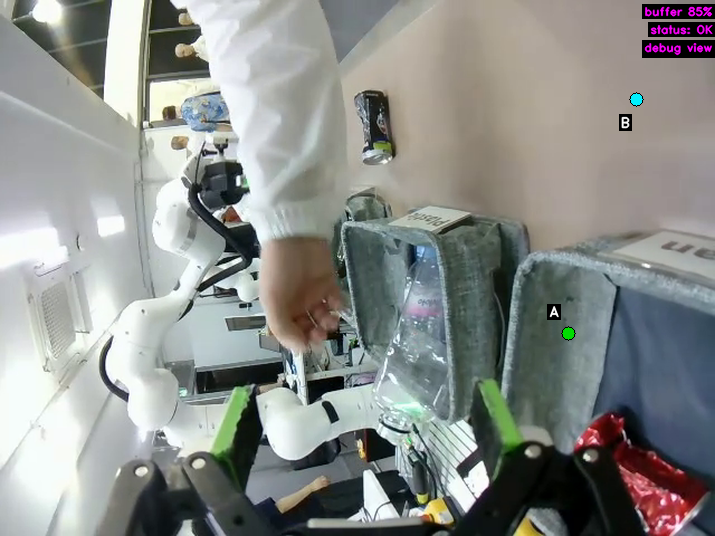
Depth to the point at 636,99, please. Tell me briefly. I'd estimate 240 millimeters.
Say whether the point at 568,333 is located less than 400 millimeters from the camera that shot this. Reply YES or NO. YES.
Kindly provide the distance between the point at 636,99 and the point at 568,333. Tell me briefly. 206 millimeters or so.
